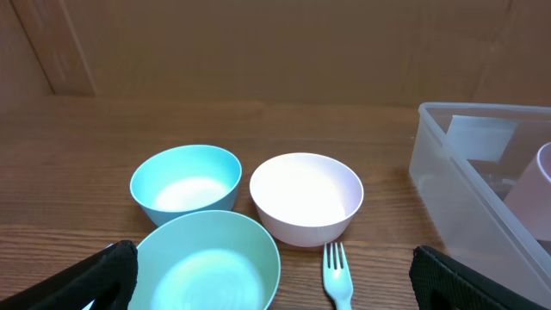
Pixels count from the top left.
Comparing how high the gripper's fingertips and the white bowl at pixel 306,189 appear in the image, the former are lower.
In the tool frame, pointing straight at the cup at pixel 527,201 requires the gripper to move down.
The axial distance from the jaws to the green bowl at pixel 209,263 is 12 cm.
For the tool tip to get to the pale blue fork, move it 5 cm right, 13 cm down and 10 cm forward.
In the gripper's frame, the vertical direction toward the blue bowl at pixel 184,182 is down.
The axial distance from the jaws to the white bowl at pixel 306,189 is 22 cm.
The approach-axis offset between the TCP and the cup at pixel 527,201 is 16 cm.
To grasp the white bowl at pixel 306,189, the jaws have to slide right.
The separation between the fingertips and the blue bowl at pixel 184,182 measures 29 cm.
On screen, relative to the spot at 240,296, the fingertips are higher.
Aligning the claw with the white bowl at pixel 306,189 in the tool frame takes 4 cm right and 12 cm down.
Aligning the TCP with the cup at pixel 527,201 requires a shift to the right.
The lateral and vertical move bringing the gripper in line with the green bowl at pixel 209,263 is 6 cm left and 13 cm down.
